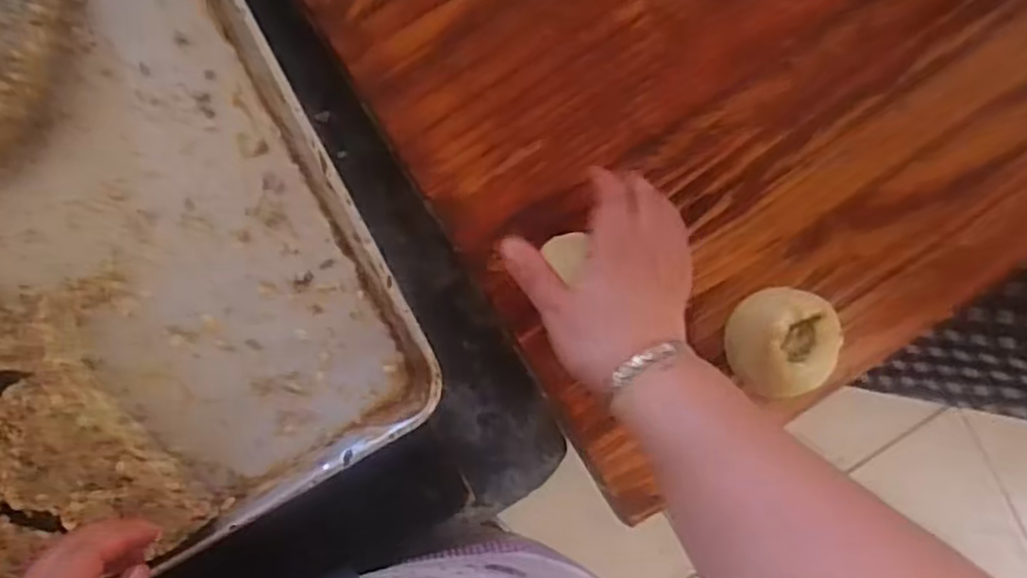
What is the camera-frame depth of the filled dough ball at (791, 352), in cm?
51.9
